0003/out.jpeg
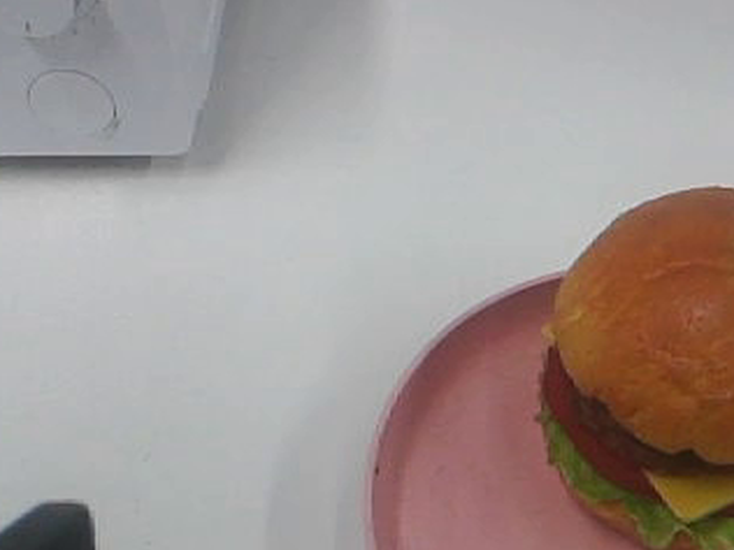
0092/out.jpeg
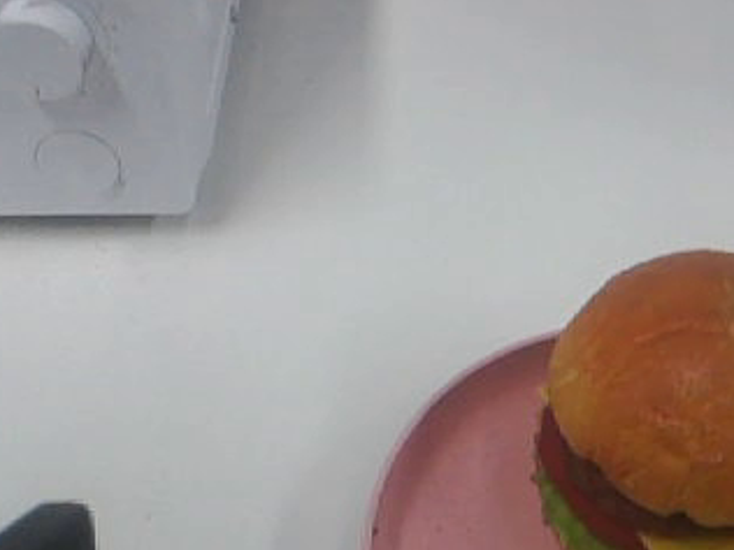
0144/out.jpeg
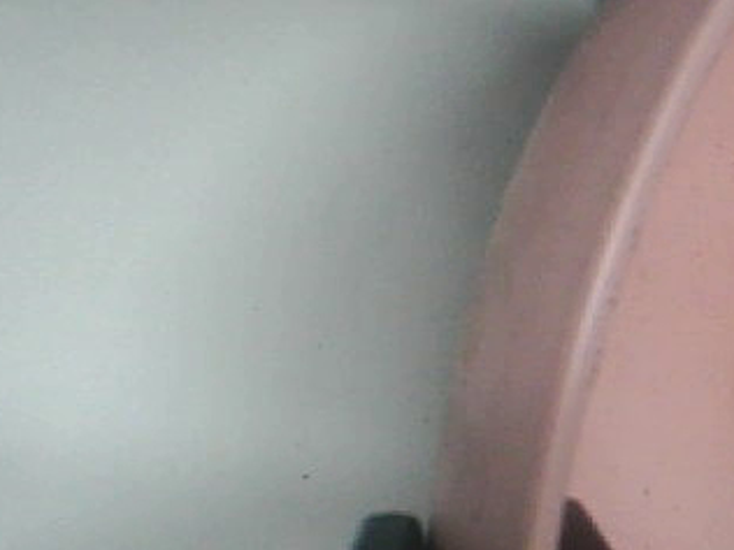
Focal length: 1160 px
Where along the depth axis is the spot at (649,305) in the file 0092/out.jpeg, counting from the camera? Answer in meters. ~0.362 m
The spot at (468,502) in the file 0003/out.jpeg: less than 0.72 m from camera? yes
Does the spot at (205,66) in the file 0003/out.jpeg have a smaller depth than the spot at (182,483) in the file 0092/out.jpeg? no
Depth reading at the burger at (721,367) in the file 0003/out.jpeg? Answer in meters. ~0.333 m
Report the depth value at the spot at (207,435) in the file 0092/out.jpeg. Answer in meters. ~0.451 m
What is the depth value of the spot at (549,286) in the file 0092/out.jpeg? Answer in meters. ~0.504 m
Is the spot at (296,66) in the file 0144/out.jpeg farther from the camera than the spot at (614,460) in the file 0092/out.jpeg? no
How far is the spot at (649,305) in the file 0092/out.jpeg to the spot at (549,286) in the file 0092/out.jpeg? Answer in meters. ~0.143 m
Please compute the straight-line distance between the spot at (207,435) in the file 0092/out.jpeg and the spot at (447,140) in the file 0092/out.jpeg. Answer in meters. ~0.210 m
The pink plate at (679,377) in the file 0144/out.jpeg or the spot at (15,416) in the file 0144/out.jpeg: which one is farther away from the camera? the spot at (15,416) in the file 0144/out.jpeg
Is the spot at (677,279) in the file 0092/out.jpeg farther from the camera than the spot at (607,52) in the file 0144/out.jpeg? yes
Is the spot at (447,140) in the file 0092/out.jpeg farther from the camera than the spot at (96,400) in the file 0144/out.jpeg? yes
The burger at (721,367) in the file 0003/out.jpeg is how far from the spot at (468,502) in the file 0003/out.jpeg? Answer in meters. ~0.108 m
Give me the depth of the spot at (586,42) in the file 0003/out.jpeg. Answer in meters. ~0.590 m
